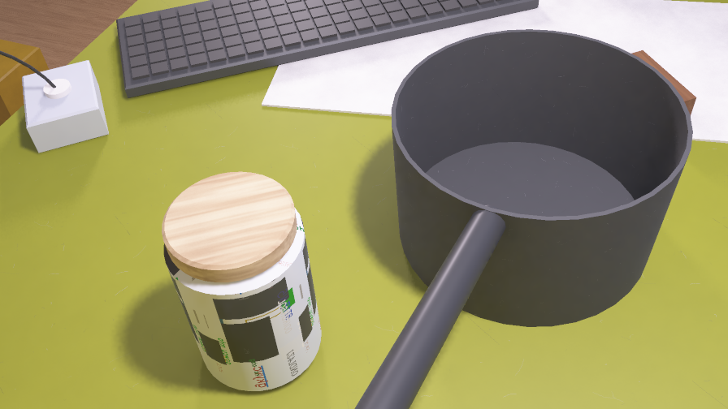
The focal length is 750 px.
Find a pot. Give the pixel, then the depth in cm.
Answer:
(527, 158), 64.2 cm

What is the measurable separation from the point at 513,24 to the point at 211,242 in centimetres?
48.2

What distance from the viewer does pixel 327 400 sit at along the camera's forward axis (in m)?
0.50

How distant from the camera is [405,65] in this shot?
0.75 metres

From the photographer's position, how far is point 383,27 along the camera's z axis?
77.0 centimetres

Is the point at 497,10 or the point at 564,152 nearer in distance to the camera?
the point at 564,152

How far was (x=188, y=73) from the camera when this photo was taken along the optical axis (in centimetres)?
73.5

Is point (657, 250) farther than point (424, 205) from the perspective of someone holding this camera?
Yes

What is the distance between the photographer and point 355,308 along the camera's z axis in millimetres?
549

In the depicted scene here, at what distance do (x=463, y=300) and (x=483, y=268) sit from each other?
32 mm

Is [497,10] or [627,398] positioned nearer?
[627,398]

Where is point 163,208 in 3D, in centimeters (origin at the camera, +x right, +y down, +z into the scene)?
(-16.8, 0.4, 63.1)

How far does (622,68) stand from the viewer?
0.56 m

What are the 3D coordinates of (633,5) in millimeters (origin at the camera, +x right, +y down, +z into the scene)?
(285, -211, 797)

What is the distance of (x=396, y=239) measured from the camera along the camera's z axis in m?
0.59

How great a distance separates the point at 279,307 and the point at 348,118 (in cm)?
29.0

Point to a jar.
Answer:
[244, 278]

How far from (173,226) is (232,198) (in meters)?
0.04

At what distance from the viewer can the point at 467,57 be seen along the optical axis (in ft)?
1.93
